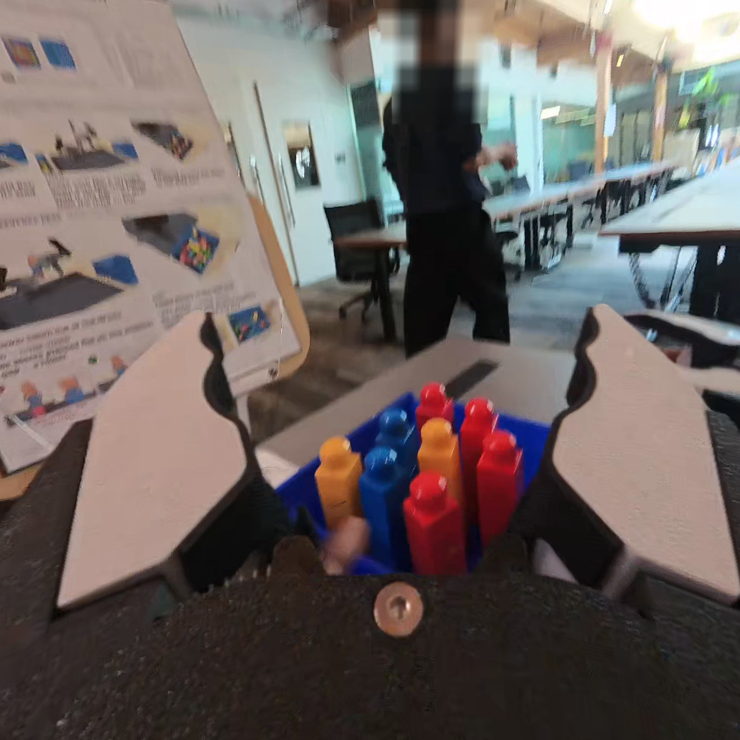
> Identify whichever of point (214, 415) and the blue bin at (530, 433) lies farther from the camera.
blue bin at (530, 433)
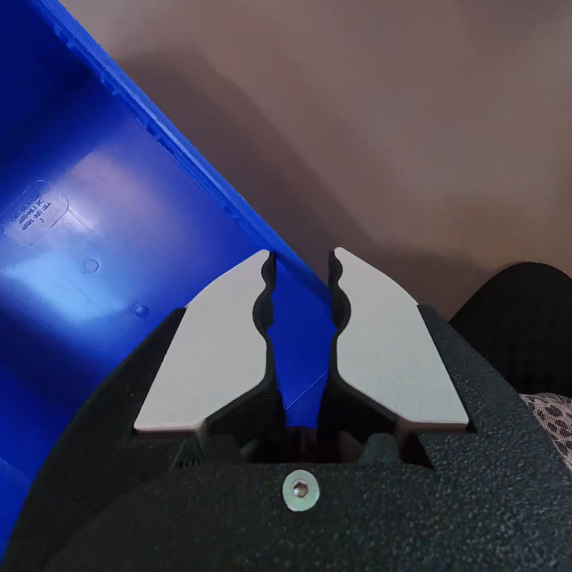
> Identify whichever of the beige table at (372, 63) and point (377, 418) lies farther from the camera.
beige table at (372, 63)
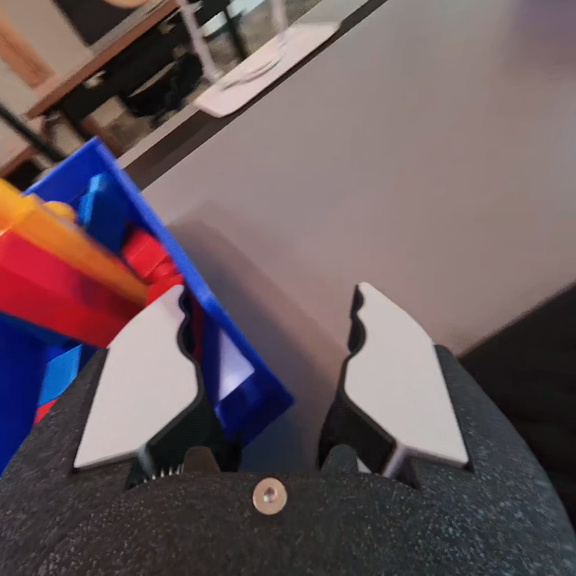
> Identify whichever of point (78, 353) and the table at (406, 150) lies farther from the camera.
table at (406, 150)
